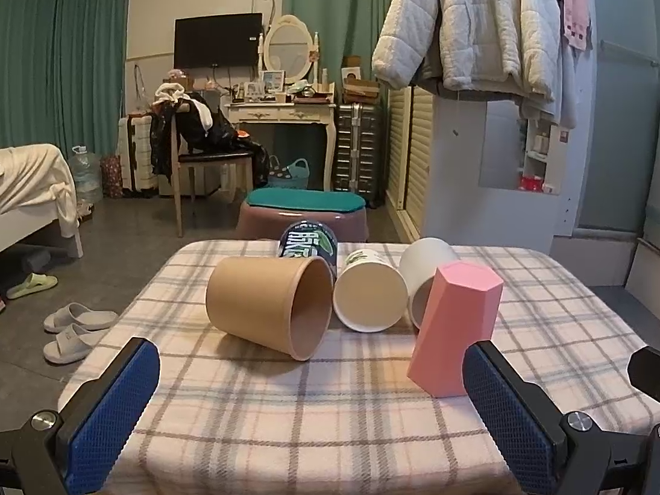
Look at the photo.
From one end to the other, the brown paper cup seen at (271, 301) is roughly 115 millimeters.
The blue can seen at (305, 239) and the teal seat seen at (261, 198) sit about 592 millimeters from each other.
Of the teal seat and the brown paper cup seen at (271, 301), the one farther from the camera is the teal seat.
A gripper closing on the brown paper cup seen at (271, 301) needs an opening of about 73 millimeters.
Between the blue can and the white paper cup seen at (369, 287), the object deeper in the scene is the blue can.
